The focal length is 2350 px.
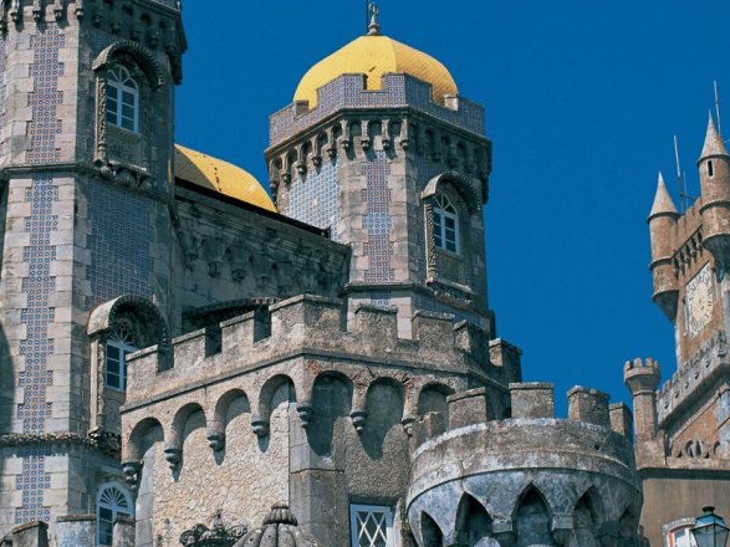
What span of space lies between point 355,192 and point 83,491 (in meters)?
11.9

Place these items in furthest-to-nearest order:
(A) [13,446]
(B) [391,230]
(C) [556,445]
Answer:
(B) [391,230]
(A) [13,446]
(C) [556,445]

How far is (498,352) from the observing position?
3788cm

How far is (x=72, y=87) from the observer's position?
47508 millimetres

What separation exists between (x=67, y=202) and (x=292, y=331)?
1188cm

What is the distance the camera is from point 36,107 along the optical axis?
155 ft

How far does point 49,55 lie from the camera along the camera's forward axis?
4785cm

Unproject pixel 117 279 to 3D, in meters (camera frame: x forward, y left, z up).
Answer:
(46.55, 4.91, -0.11)

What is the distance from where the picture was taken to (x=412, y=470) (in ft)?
115

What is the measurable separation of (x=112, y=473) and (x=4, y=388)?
8.66ft

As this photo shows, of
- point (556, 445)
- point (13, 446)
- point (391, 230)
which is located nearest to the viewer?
point (556, 445)

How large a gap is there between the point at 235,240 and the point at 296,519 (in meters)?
17.9

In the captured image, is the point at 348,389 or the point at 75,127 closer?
the point at 348,389

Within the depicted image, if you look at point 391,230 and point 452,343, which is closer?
point 452,343

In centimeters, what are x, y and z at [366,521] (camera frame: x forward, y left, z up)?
(3493, -2, -369)

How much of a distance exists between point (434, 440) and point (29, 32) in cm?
1745

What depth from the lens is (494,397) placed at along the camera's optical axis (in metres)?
37.2

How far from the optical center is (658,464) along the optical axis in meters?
67.0

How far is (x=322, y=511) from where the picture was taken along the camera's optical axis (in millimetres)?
34462

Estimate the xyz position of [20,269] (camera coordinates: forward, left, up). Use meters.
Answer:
(46.00, 6.75, 0.09)

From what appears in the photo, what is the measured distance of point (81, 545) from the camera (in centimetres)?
3782

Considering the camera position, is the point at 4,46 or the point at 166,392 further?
the point at 4,46

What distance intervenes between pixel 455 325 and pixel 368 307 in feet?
5.21
